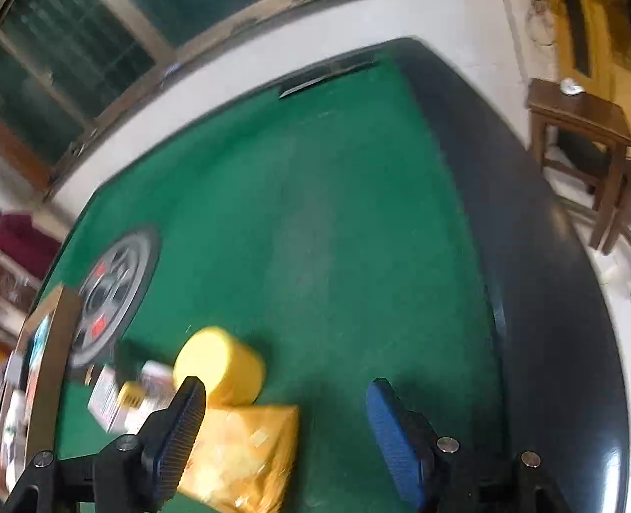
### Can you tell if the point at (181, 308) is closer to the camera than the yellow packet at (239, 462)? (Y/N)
N

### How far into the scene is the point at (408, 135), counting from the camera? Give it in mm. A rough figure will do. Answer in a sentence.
The point at (408, 135) has a depth from the camera of 245 millimetres.

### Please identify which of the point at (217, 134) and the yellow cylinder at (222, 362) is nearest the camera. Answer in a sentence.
When the point at (217, 134) and the yellow cylinder at (222, 362) are compared by distance to the camera, the closer is the yellow cylinder at (222, 362).

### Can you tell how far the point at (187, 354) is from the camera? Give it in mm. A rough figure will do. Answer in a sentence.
The camera is separated from the point at (187, 354) by 148 millimetres.

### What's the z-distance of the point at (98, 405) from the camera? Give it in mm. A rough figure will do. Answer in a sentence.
The z-distance from the camera to the point at (98, 405) is 154 millimetres.

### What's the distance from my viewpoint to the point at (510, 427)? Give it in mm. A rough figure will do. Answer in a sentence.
From the viewpoint of this photo, the point at (510, 427) is 95 millimetres away.

